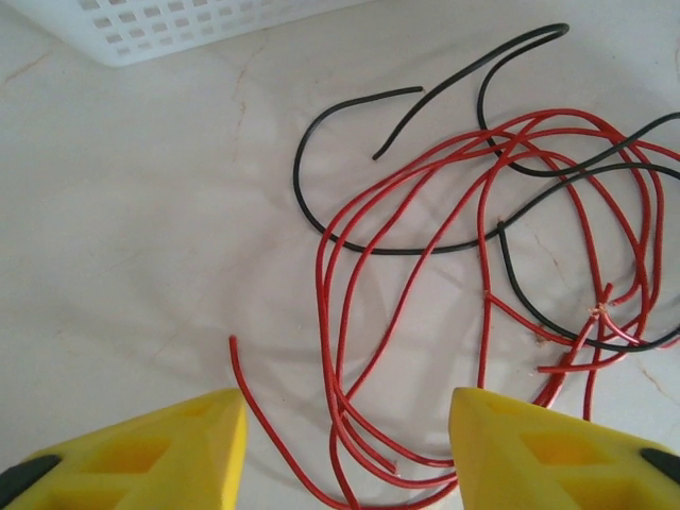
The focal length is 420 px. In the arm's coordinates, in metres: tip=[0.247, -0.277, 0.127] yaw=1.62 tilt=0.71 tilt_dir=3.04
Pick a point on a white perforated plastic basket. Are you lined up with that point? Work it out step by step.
White perforated plastic basket: at (121, 32)
Going straight down, the gripper lands at: (318, 384)
Error right in the picture ≈ -0.092 m
Error up in the picture ≈ 0.155 m
Picture right, in the arm's axes = (cos(yaw), sin(yaw)) = (cos(1.62), sin(1.62)) = (-0.049, 0.999)
Picture up, in the arm's axes = (-sin(yaw), cos(yaw)) = (-0.999, -0.049)
Move = error right · picture right + error up · picture up = -0.092 · (-0.049, 0.999) + 0.155 · (-0.999, -0.049) = (-0.150, -0.100) m
New position = tip + move = (0.247, -0.277) + (-0.150, -0.100) = (0.097, -0.377) m
Length of the move = √((-0.150)² + (-0.100)²) = 0.180 m
Lined up (within 0.02 m)? 0.180 ≥ 0.02, so no
